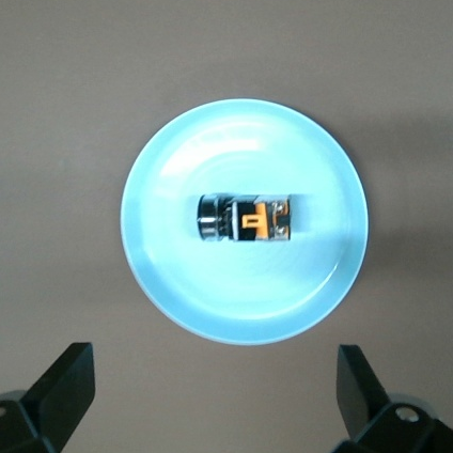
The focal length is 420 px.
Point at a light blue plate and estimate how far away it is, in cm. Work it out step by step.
Location: (234, 292)
Endpoints: (121, 222), (366, 222)
Span in pixels = 366 − 121 = 245 px
True span ≈ 18.3 cm
Distance = focal length × true span / span in pixels = 420 × 18.3 / 245 = 31.4 cm
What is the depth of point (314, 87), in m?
0.30
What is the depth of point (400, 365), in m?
0.32
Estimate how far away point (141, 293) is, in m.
0.34
